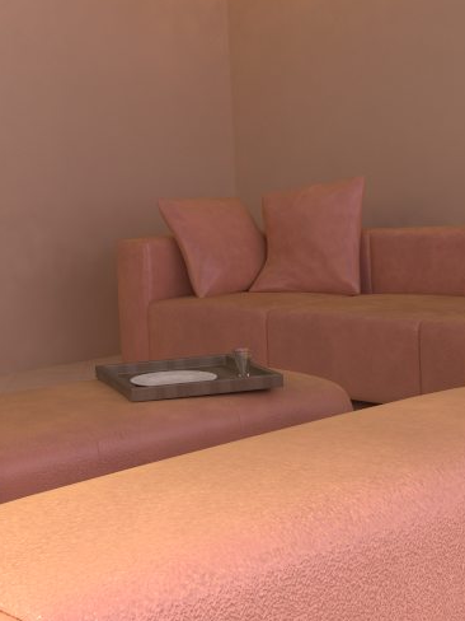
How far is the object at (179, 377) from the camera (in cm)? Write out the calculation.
Opposite edges: (130, 381), (215, 373)
Real span ~ 23.6 cm
Span in pixels = sqrt((215 - 130)**2 + (381 - 373)**2) = 85 px
Focal length ~ 1130 px
Distance from the camera = focal length * real span / span in pixels = 1130 * 23.6 / 85 = 313.7 cm
